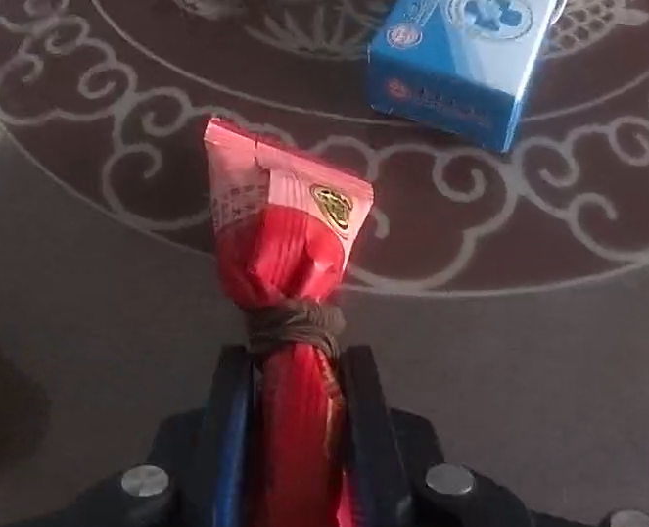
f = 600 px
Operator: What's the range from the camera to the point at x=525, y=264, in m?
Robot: Maybe 0.149m.
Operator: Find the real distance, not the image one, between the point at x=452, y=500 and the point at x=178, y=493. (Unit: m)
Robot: Approximately 0.036m.
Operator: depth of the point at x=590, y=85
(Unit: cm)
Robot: Depth: 17.2cm.
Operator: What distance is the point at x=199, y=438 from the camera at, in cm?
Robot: 8.7cm.
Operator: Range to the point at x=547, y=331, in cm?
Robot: Close to 14.1cm.
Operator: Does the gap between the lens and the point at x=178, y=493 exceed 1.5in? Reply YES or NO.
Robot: YES
